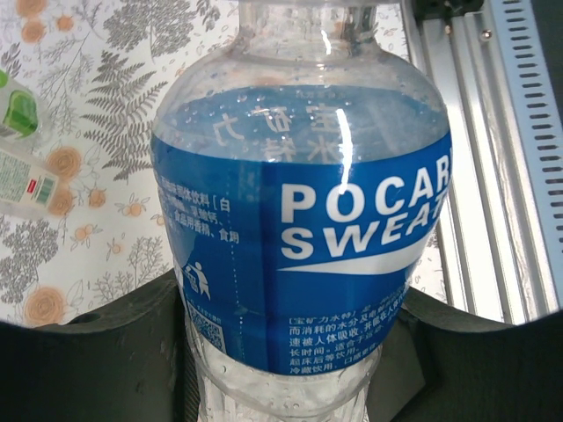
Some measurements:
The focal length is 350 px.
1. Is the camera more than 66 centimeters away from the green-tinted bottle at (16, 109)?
no
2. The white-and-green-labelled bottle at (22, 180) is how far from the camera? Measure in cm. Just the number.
30.6
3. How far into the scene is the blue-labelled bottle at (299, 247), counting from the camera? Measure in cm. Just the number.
5.5
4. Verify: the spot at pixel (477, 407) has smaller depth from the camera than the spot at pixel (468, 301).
yes
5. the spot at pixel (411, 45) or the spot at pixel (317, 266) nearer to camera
spot at pixel (317, 266)
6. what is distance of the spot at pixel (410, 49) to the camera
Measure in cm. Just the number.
35.9
